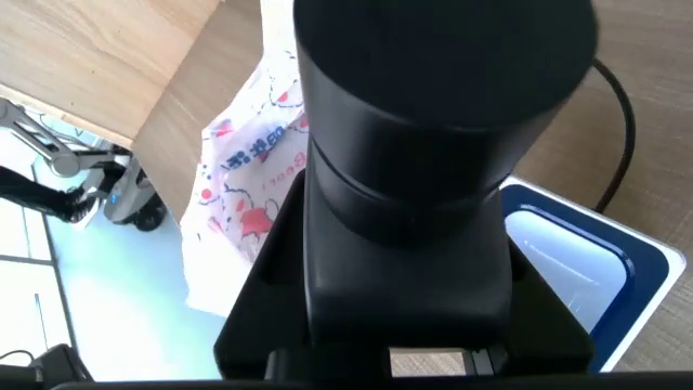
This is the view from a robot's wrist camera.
the spot at pixel x=168, y=371-the spot at pixel x=116, y=281 closer to camera: The spot at pixel x=168, y=371.
depth reading for the spot at pixel x=78, y=232: 2.4 m.
the spot at pixel x=100, y=164 minus the spot at pixel x=626, y=262 depth: 1.5 m.
